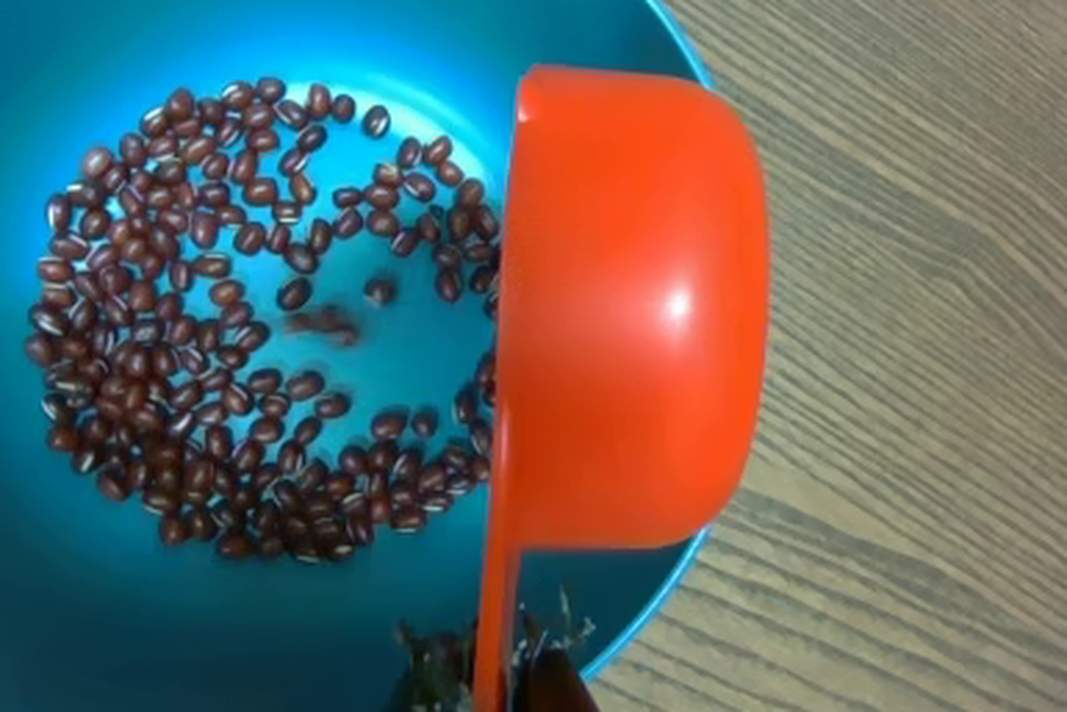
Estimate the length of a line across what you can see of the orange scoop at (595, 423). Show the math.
Real span ≈ 2.6 cm
Edges: (496, 416), (750, 435)
Span in the image = √((750 - 496)² + (435 - 416)²) = 255 px
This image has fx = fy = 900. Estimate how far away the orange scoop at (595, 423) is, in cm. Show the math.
Distance from the camera = focal length × real span / span in the image = 900 × 2.6 / 255 = 9.2 cm
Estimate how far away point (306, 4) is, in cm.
19.1
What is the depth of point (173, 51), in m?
0.19
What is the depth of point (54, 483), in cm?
18.6
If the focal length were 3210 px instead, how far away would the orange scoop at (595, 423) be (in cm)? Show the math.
Distance from the camera = focal length × real span / span in the image = 3210 × 2.6 / 255 = 32.7 cm
